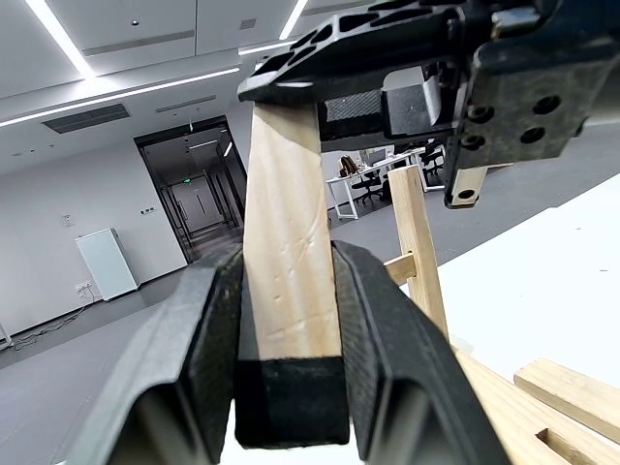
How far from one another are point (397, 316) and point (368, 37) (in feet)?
0.285

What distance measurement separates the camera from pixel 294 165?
9.8 cm

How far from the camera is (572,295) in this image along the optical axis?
0.359 metres

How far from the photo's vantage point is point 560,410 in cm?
20.8

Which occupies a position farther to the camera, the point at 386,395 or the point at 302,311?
the point at 302,311

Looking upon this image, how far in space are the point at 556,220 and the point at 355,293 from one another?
26.61 inches

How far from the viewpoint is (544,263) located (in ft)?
1.451

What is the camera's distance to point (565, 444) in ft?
0.547

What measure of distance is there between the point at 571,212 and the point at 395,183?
20.68 inches

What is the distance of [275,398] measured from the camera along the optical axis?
79mm

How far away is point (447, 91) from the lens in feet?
0.366

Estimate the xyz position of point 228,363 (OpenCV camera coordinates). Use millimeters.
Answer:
(-19, 31, 75)

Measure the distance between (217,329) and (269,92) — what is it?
0.076m

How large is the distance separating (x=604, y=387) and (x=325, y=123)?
10.44 inches

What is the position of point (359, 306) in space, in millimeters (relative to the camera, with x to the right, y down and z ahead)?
(13, 15, 66)

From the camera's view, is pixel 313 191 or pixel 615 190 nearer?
pixel 313 191

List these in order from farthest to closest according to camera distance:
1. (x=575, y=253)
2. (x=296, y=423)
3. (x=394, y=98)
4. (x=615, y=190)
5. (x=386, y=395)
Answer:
(x=615, y=190) > (x=575, y=253) > (x=394, y=98) > (x=296, y=423) > (x=386, y=395)

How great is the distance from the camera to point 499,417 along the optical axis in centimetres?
18.8

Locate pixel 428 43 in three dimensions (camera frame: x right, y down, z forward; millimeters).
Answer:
(41, -65, 96)

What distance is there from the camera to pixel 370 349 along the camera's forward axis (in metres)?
0.060

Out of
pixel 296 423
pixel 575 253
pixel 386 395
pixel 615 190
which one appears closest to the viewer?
pixel 386 395

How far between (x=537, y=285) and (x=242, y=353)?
46.7cm
